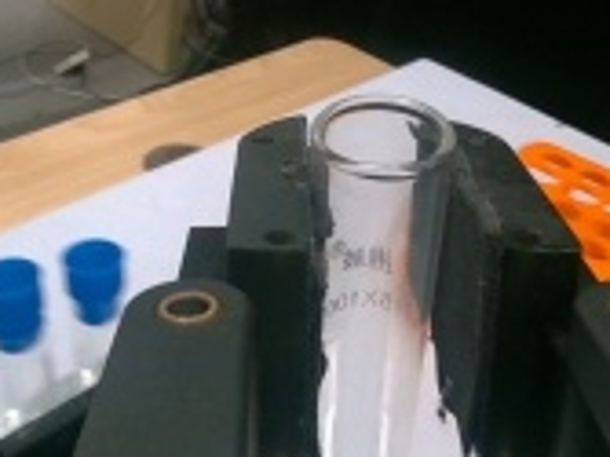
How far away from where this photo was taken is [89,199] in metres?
0.429

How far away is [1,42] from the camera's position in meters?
2.038

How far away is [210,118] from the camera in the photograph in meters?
0.558

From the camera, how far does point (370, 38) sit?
4.878 feet

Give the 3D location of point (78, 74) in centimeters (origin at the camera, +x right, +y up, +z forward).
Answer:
(-56.6, 38.4, 194.5)

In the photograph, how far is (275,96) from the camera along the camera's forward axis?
0.598 meters

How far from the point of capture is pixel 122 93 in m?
1.887

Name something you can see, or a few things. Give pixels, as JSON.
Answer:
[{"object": "clear uncapped tube", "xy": [374, 286]}]

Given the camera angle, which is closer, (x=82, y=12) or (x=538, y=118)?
(x=538, y=118)

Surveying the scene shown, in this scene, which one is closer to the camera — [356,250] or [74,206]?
[356,250]

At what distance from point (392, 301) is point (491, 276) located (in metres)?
0.016

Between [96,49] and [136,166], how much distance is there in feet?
5.564

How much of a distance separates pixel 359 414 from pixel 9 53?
2096mm

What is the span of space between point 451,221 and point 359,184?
1.3 centimetres

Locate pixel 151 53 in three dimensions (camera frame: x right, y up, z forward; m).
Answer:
(-0.390, 0.446, 1.981)

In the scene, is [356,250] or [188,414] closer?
[188,414]

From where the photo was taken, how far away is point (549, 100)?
1.261 metres

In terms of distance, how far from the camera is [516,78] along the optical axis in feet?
4.245
